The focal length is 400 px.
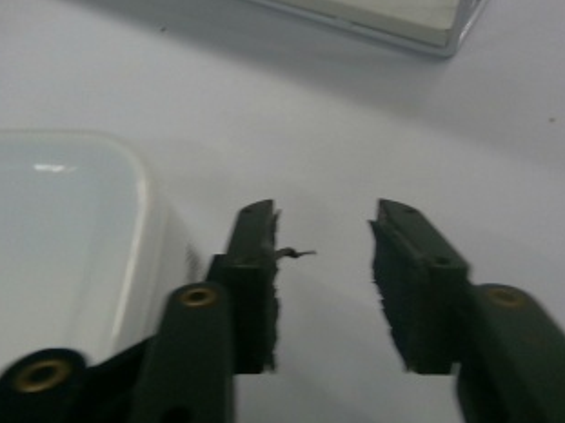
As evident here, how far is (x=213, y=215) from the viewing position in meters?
0.174

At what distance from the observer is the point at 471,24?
19.7 centimetres

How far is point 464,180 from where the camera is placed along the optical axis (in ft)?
0.528

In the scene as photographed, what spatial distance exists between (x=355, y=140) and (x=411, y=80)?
0.044 meters

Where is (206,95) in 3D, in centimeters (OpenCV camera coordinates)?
(-4.0, -6.1, 20.8)

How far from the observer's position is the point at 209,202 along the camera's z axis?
0.178 meters

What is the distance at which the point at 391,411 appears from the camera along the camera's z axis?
0.129 metres

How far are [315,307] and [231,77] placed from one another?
0.131 meters

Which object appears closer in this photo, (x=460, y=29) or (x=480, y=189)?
(x=480, y=189)

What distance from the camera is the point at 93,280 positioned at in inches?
6.70

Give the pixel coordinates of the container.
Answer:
(17, 238)

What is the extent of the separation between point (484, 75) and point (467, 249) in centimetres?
9.1

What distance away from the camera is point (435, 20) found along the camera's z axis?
0.183 meters

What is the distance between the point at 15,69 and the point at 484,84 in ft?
0.880

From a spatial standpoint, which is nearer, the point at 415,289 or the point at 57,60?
the point at 415,289

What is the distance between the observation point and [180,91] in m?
0.212

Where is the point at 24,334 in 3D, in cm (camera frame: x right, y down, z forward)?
(-10.6, 5.1, 16.4)

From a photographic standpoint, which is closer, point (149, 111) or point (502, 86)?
point (502, 86)
